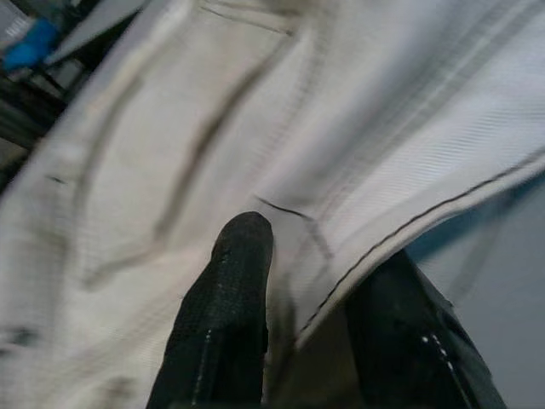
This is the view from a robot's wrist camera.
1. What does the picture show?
Two black gripper fingers are at the edge of a white garment or piece of fabric with dark stitching.
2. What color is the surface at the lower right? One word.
Gray
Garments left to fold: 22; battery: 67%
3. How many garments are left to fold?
There are 22 garments left to fold.
4. How much distance separates the camera from the spot at pixel (195, 347)? I need it in cm.
Close to 5.7cm.
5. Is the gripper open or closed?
The gripper is open, with a gap between its fingers.
